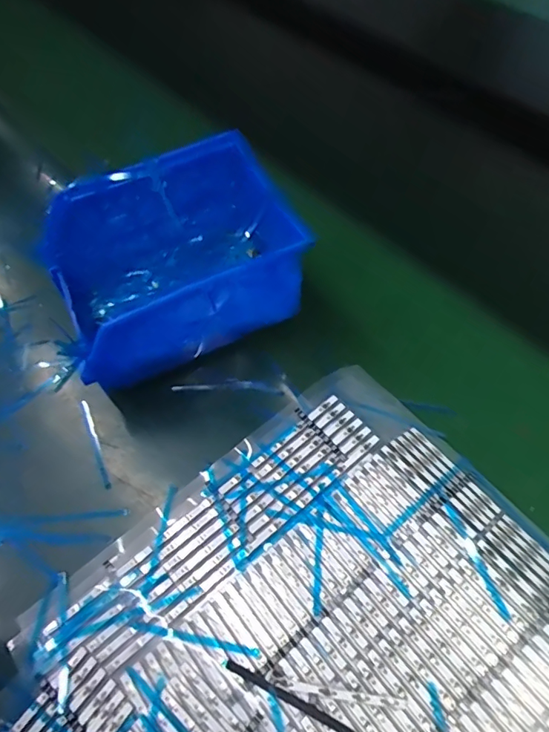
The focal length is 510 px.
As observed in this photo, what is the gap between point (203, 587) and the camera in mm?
247

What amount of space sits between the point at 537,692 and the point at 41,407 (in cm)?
29.1

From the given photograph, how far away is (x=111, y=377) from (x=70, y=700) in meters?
0.15

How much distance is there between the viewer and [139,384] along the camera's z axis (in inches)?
11.89

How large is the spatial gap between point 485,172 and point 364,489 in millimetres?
276

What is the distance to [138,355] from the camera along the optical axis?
281mm

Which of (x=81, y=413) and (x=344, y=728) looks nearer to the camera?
(x=344, y=728)

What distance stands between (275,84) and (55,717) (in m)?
0.94

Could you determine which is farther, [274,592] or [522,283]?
[522,283]

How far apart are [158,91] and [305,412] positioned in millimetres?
625

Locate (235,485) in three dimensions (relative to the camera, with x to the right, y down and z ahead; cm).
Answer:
(-2.1, 6.3, 27.1)

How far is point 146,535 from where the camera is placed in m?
0.26

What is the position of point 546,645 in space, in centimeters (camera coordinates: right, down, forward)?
(11.7, 12.0, 21.9)

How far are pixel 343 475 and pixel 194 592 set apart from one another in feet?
0.31

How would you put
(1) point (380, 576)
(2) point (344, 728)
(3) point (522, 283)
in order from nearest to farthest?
(2) point (344, 728) < (1) point (380, 576) < (3) point (522, 283)

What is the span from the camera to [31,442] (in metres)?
0.30

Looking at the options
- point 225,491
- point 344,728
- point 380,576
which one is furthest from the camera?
point 225,491

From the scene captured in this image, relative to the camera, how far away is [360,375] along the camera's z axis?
31.2 cm

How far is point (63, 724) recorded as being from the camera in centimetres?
22.2

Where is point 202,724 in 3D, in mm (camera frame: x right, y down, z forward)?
(-31, 153, 217)

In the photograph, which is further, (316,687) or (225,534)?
(225,534)

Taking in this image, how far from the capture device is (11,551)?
0.27 metres

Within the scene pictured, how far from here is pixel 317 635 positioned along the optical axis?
23.3cm
